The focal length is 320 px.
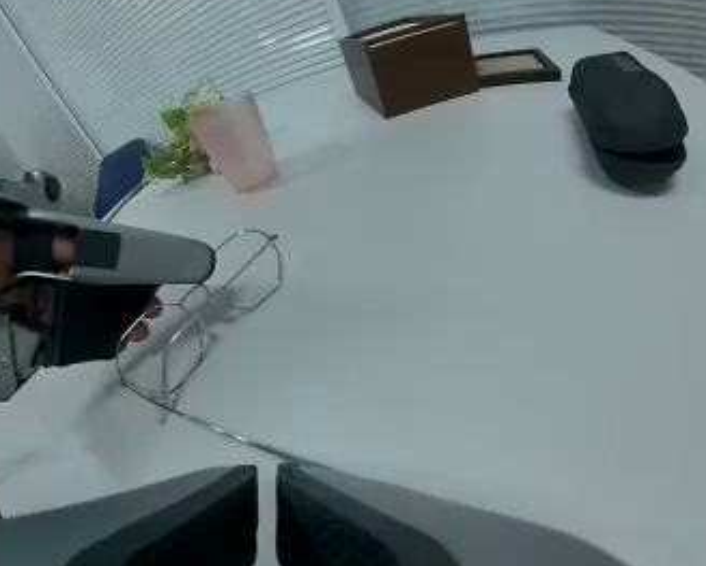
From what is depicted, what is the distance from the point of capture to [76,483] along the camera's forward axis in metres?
0.137

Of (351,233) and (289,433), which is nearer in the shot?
(289,433)

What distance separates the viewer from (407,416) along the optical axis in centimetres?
13.6

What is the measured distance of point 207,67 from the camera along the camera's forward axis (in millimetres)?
799

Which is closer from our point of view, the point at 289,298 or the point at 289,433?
the point at 289,433

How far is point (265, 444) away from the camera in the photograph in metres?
0.140

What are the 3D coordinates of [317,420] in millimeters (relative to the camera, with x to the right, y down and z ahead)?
(-15, 64, 144)

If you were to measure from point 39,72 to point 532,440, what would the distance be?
5.442ft

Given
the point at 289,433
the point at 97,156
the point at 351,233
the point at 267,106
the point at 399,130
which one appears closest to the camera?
the point at 289,433

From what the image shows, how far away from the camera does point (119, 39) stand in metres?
0.729

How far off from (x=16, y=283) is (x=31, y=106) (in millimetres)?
1616

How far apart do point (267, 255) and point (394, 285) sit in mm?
111

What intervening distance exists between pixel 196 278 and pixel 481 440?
0.529 feet

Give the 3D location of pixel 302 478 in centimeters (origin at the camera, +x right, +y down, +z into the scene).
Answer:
(-1.3, 6.1, 9.0)

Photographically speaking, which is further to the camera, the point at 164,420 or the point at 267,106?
the point at 267,106

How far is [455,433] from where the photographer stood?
12.6 cm

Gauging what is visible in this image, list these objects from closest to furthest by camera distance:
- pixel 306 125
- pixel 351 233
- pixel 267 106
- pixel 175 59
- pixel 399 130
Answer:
pixel 351 233, pixel 399 130, pixel 306 125, pixel 267 106, pixel 175 59

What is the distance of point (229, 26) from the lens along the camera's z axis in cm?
71.5

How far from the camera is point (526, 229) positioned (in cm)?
19.8

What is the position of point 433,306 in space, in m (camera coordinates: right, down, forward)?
(0.043, 0.012, 0.176)

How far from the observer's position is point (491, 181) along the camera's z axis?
241mm

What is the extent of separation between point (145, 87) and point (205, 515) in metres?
1.234

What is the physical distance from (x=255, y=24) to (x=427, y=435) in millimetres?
977
